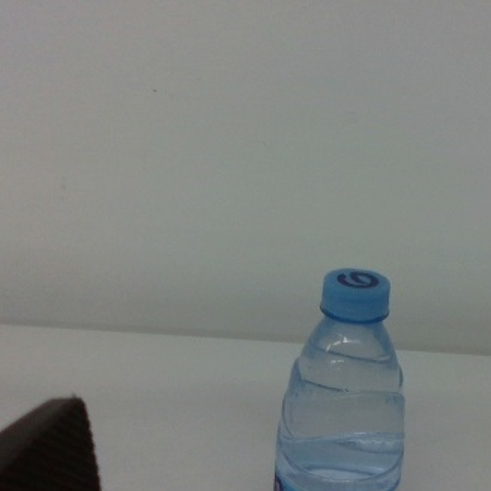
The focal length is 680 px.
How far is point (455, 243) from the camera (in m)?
0.64
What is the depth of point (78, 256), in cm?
64.2
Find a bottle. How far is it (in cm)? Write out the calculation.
Location: (341, 418)
Opposite edges: (282, 402), (403, 410)
Size in pixels = √((403 − 282)² + (410 − 402)²) = 121 px
Real size ≈ 6.5 cm
Distance = focal length × real size / size in pixels = 680 × 6.5 / 121 = 36.5 cm
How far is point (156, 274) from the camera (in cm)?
65.0
